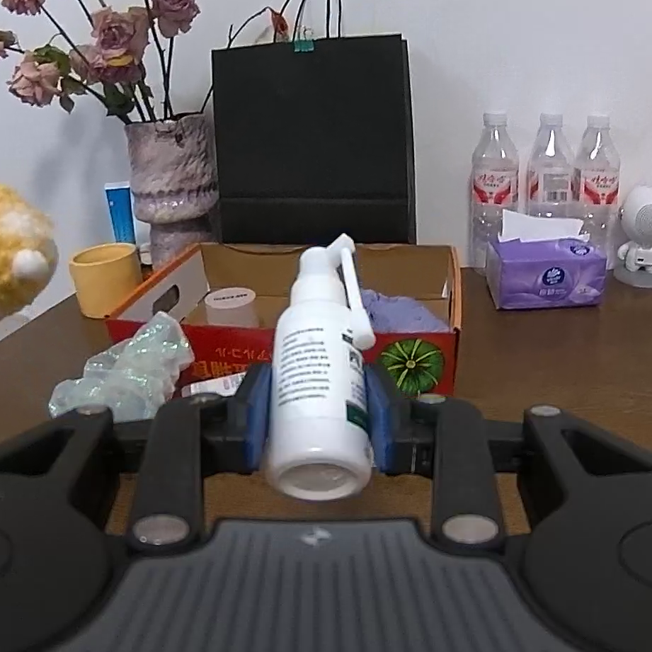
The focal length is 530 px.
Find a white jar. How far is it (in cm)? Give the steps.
Pixel: (228, 301)
Edge pixels: (204, 307), (255, 307)
Size in the image = 255 − 204 = 51 px
Physical size ≈ 5.3 cm
Distance from the camera = focal length × physical size ÷ size in the image = 530 × 5.3 ÷ 51 = 55.1 cm
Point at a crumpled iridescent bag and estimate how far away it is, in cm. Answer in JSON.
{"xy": [133, 369], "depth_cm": 37.6}
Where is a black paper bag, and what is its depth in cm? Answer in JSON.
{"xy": [314, 143], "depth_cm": 64.1}
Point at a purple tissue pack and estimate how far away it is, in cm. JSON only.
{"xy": [544, 270], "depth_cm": 57.0}
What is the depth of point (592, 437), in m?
0.08
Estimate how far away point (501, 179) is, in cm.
65.6
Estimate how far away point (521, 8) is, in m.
0.63
